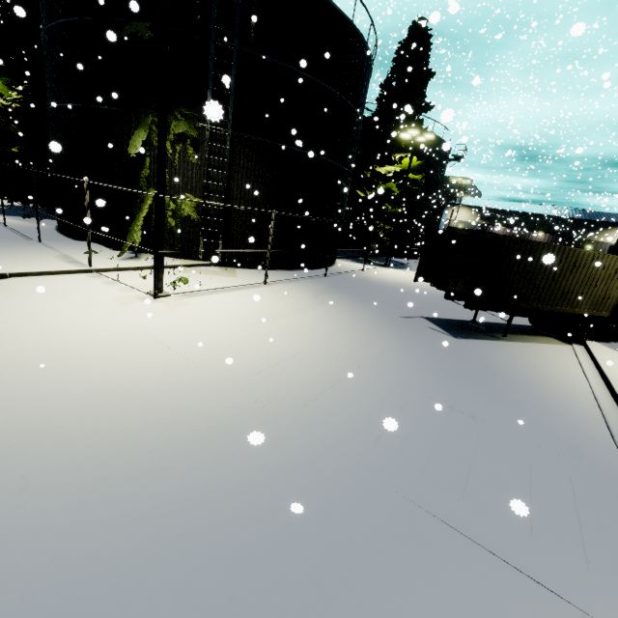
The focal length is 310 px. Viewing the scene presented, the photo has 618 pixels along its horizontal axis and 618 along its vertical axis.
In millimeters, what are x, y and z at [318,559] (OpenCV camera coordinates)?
(98, 2670, 3293)

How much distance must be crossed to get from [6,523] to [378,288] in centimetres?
1609

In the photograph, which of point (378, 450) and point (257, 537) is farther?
point (378, 450)

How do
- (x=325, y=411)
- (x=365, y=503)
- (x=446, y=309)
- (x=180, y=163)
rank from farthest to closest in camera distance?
(x=446, y=309) → (x=180, y=163) → (x=325, y=411) → (x=365, y=503)

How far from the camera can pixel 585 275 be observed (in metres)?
11.7

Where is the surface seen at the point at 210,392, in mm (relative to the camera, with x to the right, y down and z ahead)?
(-1819, 1550, 5734)

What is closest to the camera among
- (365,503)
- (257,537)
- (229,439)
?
(257,537)

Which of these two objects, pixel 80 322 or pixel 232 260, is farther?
pixel 232 260

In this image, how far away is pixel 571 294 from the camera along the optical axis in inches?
465

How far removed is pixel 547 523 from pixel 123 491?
5.52 m

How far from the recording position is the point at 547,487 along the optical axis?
485 centimetres

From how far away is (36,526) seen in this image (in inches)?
124

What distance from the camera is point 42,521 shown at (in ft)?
10.5

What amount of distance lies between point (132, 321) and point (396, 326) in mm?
8423

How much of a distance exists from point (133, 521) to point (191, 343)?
4486 millimetres

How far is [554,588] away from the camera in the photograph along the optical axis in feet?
11.1

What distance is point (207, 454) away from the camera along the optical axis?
4.37m

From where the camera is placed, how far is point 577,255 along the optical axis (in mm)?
11250

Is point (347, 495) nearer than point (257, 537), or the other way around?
point (257, 537)

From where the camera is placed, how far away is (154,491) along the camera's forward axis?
370cm

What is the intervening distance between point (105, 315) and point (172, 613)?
7330 millimetres

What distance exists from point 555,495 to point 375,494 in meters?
2.94

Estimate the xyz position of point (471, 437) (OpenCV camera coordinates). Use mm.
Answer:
(3009, 2384, 5715)
